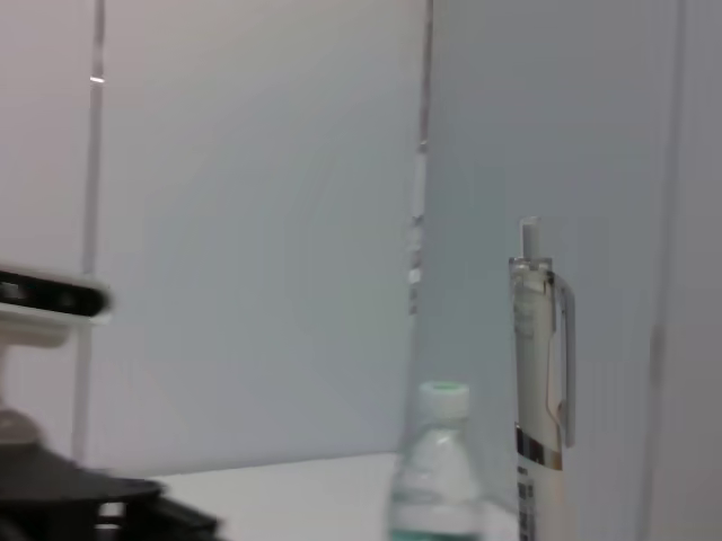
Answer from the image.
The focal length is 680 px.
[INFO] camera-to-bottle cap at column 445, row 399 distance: 409 millimetres
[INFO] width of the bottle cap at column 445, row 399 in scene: 29 millimetres
